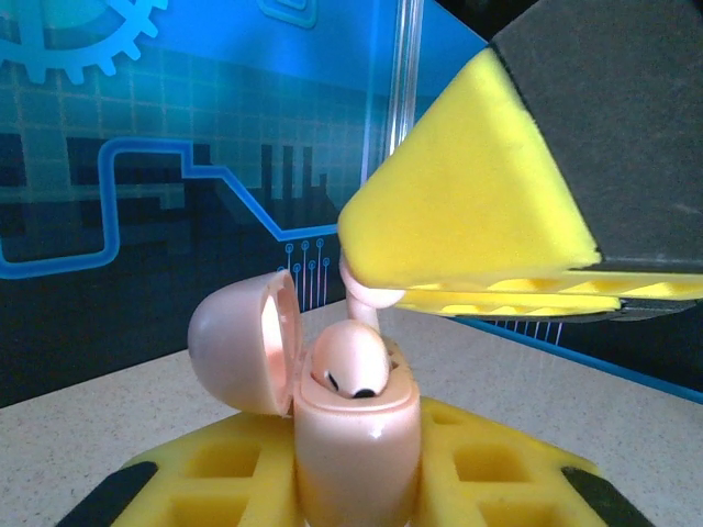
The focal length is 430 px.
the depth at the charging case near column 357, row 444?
59 mm.
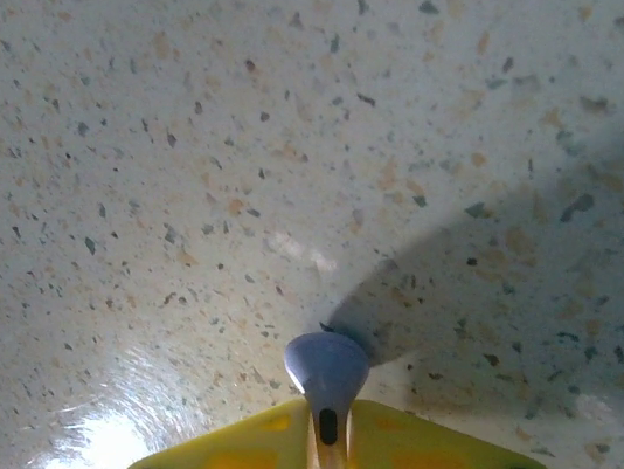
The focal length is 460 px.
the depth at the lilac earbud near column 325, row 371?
83 mm.
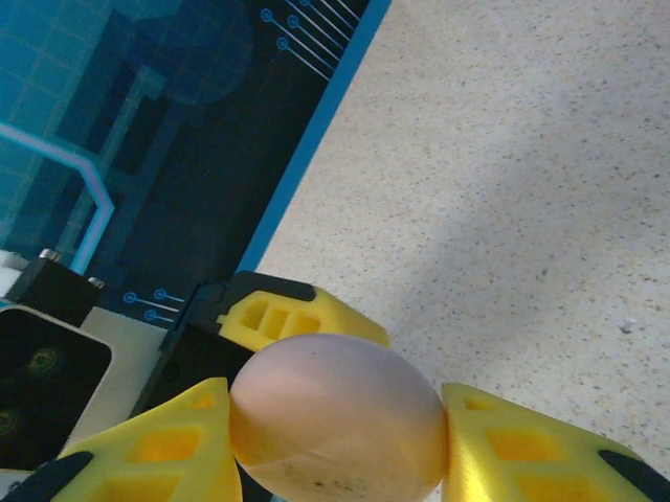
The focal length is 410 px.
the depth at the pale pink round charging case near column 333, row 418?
78 mm.
